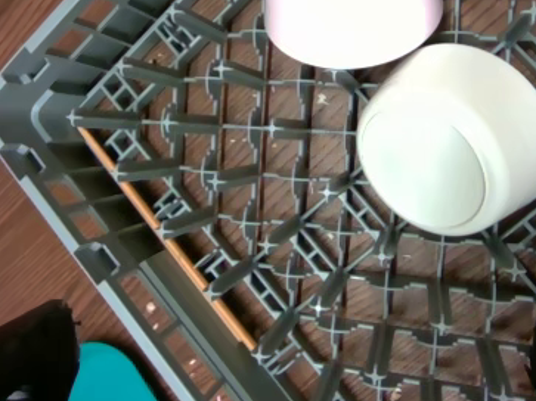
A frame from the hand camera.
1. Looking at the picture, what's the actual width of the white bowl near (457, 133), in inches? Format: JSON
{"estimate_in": 4.2}
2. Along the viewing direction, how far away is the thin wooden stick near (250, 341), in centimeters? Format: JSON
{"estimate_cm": 38.5}
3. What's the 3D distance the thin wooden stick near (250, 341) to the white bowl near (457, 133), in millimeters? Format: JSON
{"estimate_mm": 244}
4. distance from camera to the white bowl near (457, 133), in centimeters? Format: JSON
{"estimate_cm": 24.8}
